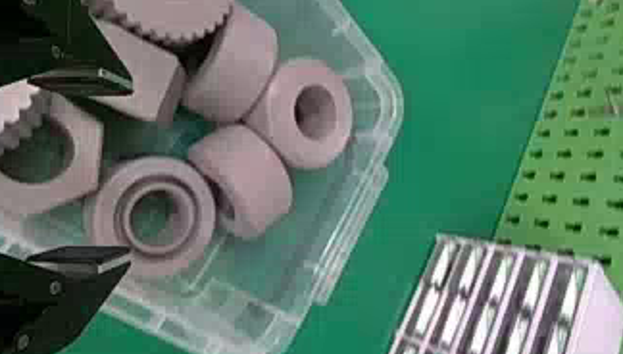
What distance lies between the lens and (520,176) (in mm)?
802

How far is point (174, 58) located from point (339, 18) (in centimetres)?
13.7

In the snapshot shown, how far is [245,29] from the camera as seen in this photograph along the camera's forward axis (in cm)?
32.5

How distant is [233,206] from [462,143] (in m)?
0.478

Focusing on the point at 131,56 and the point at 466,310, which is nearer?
the point at 131,56

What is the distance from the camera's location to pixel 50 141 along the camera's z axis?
31.4 centimetres

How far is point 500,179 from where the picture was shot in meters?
0.772

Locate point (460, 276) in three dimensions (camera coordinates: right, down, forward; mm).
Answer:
(208, 139, 585)

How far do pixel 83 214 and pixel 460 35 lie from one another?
2.015 feet

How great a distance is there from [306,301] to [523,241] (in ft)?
1.768

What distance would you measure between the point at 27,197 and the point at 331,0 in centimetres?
26.6

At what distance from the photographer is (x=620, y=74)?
786 mm

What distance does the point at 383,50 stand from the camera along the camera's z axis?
573 millimetres

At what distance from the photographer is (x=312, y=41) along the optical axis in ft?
1.213

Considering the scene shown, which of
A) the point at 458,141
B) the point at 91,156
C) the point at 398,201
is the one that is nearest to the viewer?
the point at 91,156

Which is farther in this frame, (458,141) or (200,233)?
(458,141)

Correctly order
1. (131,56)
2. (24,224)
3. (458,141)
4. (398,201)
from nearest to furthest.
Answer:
(24,224)
(131,56)
(398,201)
(458,141)

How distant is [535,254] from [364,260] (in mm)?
220

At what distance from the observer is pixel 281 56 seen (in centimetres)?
40.9

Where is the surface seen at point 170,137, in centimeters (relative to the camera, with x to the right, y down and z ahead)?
(-13.4, -3.7, 39.0)

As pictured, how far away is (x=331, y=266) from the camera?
347 millimetres

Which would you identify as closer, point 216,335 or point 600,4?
point 216,335

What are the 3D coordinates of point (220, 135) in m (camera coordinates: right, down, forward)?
(-0.077, -0.035, 0.350)
